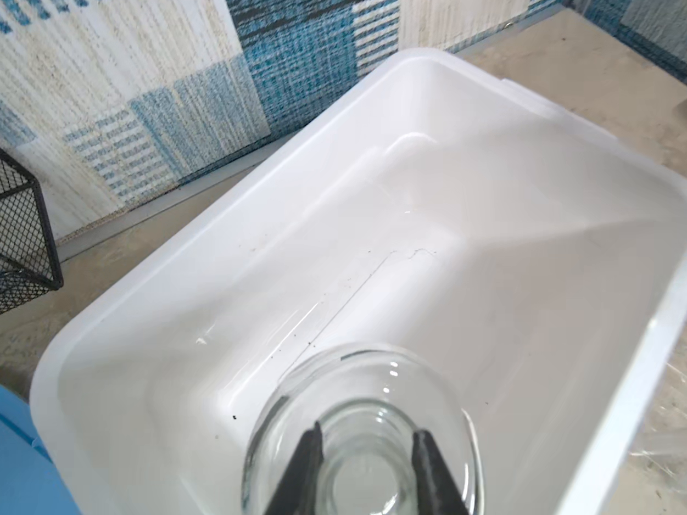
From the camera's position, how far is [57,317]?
39.8 cm

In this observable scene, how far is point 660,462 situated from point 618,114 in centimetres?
38.6

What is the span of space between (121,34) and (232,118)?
13.4 centimetres

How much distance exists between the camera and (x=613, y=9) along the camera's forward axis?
55.8 centimetres

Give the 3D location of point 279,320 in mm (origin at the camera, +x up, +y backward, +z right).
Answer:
(-52, -340, -56)

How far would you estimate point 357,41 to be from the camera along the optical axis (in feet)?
1.536

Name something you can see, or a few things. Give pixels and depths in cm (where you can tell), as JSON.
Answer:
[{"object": "open white plastic bin", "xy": [491, 196], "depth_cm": 31.8}, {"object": "round clear glass flask", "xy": [365, 471]}]

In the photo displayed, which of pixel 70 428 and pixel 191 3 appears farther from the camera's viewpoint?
pixel 191 3

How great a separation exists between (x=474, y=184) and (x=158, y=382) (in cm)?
28.3

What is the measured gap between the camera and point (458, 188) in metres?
0.342

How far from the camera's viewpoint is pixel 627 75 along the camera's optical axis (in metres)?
0.484

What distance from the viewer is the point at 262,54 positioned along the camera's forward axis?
42.2 cm

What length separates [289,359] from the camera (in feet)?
1.160

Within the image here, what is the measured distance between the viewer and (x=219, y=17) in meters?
0.374

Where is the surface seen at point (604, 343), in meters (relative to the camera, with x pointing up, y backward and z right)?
(-0.047, -0.207, 0.153)

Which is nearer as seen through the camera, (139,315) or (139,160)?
(139,315)

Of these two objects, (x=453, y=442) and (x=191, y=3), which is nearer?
(x=453, y=442)

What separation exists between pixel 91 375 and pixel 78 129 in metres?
0.284
